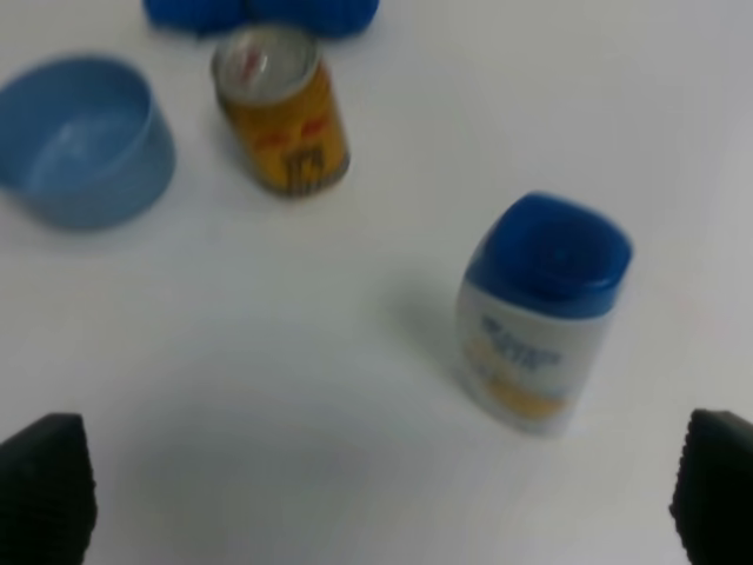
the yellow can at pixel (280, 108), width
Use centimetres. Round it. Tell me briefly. Probably around 6 centimetres.
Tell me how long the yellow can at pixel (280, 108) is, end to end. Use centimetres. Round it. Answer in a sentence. I'd guess 10 centimetres.
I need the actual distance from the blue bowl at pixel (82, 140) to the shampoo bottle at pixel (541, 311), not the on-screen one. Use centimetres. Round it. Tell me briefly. Roughly 37 centimetres in a straight line.
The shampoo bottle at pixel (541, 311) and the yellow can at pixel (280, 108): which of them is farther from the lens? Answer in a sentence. It would be the yellow can.
